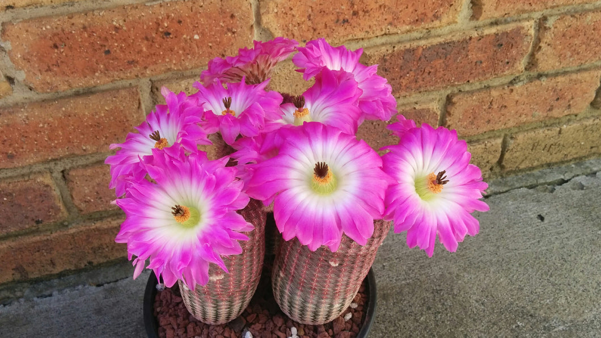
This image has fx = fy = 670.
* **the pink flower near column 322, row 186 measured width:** 8.8 centimeters
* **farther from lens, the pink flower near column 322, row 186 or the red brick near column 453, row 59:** the red brick
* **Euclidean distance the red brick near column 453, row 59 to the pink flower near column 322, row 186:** 35.6 centimeters
